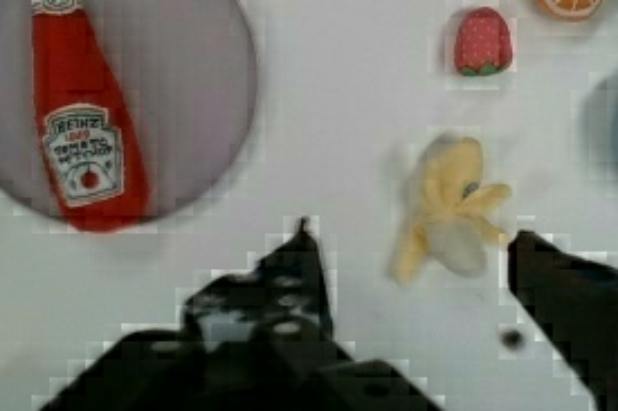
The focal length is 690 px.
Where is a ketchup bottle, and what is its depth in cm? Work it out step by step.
Pixel: (93, 187)
Edge pixels: (35, 105), (115, 82)
Size in the image = sqrt((115 - 35)^2 + (105 - 82)^2) = 83 px
Physical size: about 6.3 cm
Depth = focal length * physical size / size in the image = 690 * 6.3 / 83 = 52.4 cm
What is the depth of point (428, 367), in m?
0.581
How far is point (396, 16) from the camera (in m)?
0.583
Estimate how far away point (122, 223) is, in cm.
54.5
